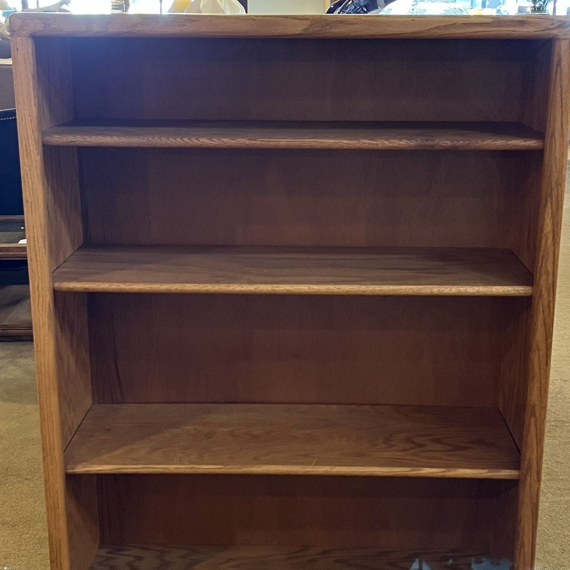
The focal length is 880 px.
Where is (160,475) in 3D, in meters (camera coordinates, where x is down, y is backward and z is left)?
(0.47, -2.17, 0.31)

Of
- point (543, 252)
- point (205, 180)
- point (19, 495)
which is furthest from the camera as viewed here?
point (19, 495)

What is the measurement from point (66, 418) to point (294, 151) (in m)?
0.74

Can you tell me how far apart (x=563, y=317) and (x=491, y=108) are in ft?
7.86

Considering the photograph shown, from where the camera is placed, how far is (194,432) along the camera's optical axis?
76.1 inches

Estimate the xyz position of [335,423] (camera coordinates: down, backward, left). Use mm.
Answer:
(309, -1970, -114)

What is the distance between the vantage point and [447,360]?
80.0 inches

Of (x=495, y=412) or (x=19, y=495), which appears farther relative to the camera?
(x=19, y=495)

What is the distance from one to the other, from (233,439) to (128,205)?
0.56 meters

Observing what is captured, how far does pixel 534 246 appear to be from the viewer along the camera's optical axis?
1.68m

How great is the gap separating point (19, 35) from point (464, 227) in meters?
0.98

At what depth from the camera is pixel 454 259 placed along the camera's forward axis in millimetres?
1828

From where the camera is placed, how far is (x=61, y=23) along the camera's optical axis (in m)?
1.53

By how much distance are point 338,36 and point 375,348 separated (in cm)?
79

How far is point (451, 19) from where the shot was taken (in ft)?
4.89

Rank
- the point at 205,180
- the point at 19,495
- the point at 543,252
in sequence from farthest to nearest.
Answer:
the point at 19,495, the point at 205,180, the point at 543,252

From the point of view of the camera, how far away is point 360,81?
1.84 m

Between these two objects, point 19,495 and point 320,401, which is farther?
point 19,495

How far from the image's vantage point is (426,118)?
185 cm

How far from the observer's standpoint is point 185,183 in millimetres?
1922

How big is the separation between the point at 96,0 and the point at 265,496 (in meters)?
13.9

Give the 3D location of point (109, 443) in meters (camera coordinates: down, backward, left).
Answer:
(0.33, -1.87, 0.37)

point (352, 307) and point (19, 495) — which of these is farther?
point (19, 495)
